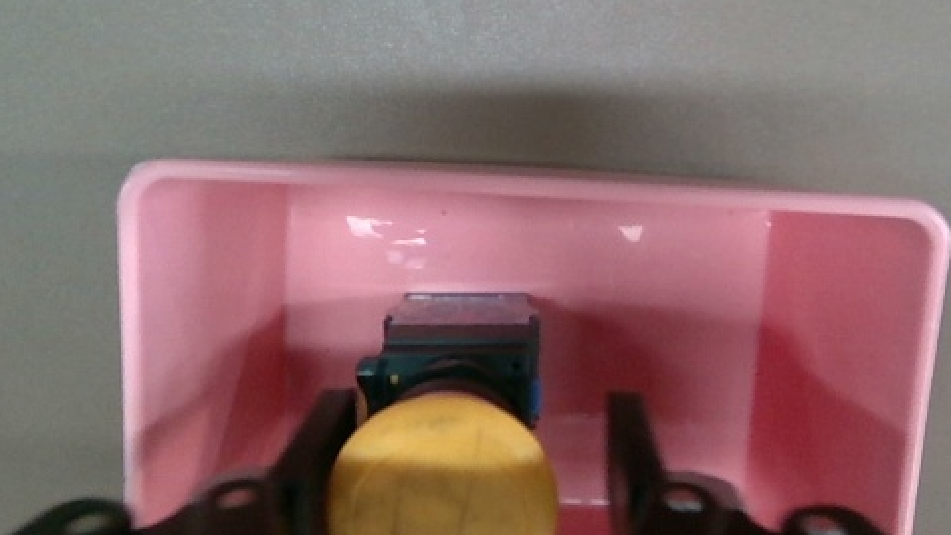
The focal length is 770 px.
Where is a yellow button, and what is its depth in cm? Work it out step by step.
Position in the image: (442, 508)
Edge pixels: (327, 505), (555, 505)
Apparent span = 555 − 327 = 228 px
Real span ≈ 3.7 cm
Depth = focal length × real span ÷ apparent span = 770 × 3.7 ÷ 228 = 12.5 cm
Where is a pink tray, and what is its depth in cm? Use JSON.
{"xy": [767, 320], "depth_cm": 20.4}
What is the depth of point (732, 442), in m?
0.212
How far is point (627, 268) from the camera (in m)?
0.204
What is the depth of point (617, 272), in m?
0.204
